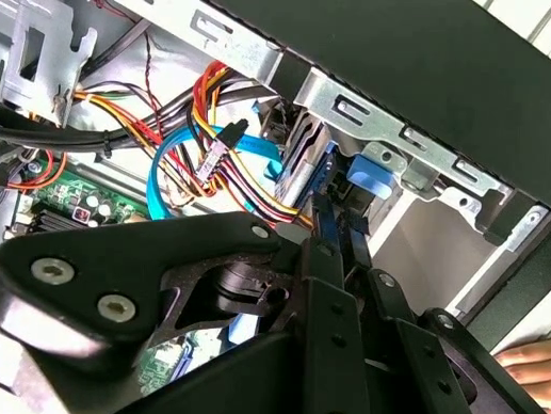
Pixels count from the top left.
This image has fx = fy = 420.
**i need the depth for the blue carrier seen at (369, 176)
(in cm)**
About 15.3 cm.

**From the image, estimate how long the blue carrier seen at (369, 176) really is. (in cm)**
It's 1.7 cm long.

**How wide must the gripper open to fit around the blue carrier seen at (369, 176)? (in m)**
It measures about 0.010 m.

